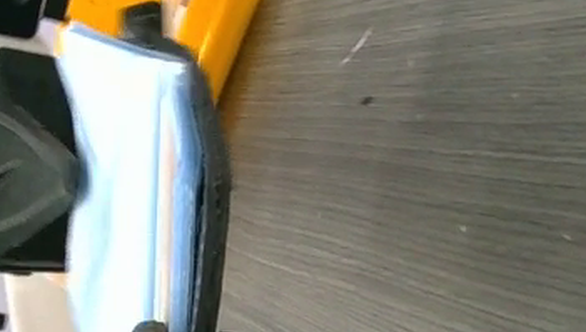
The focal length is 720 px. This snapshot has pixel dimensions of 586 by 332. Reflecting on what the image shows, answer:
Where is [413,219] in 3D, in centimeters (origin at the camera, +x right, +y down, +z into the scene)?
(4.7, 2.2, 29.7)

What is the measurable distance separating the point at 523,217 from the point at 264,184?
0.18 metres

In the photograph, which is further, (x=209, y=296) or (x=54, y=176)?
(x=54, y=176)

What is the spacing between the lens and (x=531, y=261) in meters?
0.24

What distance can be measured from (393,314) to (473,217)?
5.6 centimetres

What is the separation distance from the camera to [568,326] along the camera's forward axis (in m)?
0.23

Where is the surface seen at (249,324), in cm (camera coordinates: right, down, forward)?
(-2.5, 8.9, 39.8)

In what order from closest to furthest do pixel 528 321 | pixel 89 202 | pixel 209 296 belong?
pixel 209 296
pixel 89 202
pixel 528 321

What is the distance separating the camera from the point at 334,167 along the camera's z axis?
35.1 centimetres

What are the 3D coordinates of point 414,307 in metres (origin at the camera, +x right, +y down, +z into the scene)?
(0.047, 0.056, 0.287)

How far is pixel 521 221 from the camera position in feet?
0.82

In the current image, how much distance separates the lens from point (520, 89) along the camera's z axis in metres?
0.26

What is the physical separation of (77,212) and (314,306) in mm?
151

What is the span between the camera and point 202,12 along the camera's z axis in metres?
0.42

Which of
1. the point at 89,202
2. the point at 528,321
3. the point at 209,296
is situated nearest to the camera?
the point at 209,296

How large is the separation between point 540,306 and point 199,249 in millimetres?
155

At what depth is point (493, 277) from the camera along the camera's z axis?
25.8cm

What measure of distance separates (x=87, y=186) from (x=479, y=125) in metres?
0.14

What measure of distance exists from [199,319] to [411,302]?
0.18 m

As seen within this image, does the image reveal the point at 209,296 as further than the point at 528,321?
No

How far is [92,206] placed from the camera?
211mm

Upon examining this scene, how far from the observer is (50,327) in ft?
1.95
